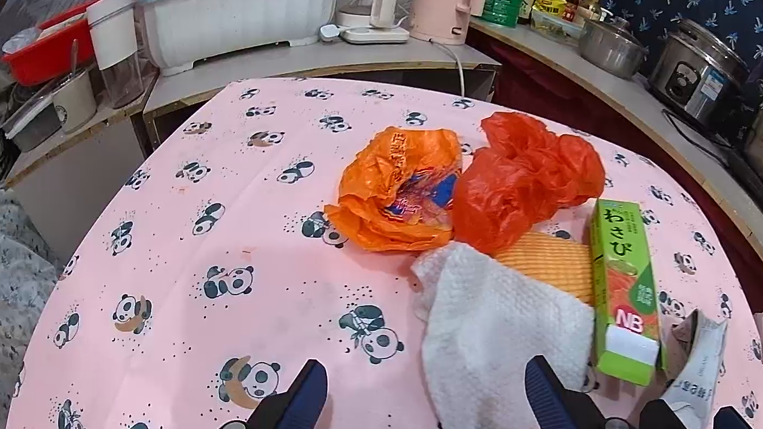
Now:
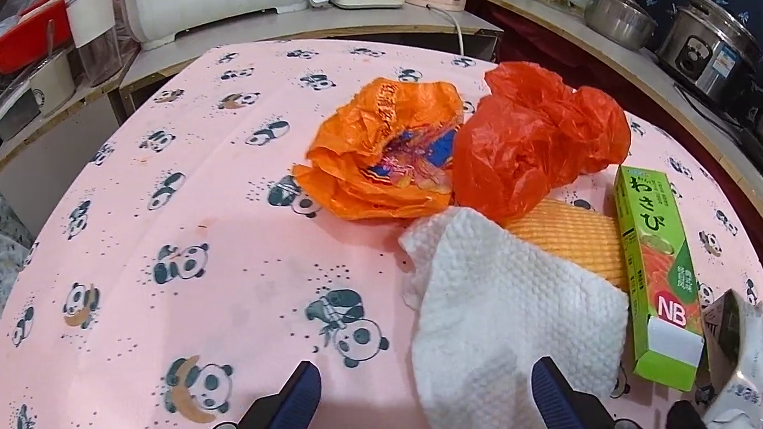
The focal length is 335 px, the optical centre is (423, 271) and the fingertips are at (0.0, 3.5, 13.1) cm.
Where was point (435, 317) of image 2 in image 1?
[439, 326]
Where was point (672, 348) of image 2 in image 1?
[628, 350]
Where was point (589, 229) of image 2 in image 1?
[565, 256]
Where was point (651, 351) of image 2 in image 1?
[609, 352]
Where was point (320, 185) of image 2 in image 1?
[348, 222]
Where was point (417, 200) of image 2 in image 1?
[425, 237]
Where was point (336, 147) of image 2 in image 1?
[362, 194]
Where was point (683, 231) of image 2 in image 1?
[649, 255]
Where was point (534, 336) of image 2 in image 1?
[516, 341]
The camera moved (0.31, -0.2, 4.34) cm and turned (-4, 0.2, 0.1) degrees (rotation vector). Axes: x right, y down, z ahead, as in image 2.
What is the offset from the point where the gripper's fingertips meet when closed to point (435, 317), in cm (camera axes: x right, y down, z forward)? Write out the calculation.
In image 1: (439, 326)
Lens distortion: small
With the camera's turn undone = (439, 326) rotated by (4, -0.2, -0.1) degrees = (438, 302)
Shift in y = 302 − 317 = -15 px
Pixels from centre = 302 − 271 = 31 px
Depth = (focal length × move down − pixels from centre × move ahead) / shift = (335 × (-0.2) − 31 × 4.34) / (-15) = (-67 − 134.54) / (-15) = -201.54 / (-15) = 13.4 cm
Right of the camera = (x − centre x) × depth / focal length = (435 − 423) × 13.4 / 335 = 0.5 cm
Down from the camera = (y − centre y) × depth / focal length = (317 − 271) × 13.4 / 335 = 1.8 cm
From the fingertips = (right, down, depth) − fingertips = (0.5, 1.8, 13.4) − (0.0, 3.5, 13.1) = (0.5, -1.7, 0.3) cm
Between the fingers? maybe
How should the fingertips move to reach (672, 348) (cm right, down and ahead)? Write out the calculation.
In image 1: (628, 350)
Lens distortion: too large to triangulate
Depth by eye ≈ 11.3 cm
Right of the camera ≈ 10.8 cm
Down from the camera ≈ 3.3 cm
From the fingertips = (right, down, depth) − fingertips = (10.8, 3.3, 11.3) − (0.0, 3.5, 13.1) = (10.8, -0.2, -1.8) cm
Between the fingers? no
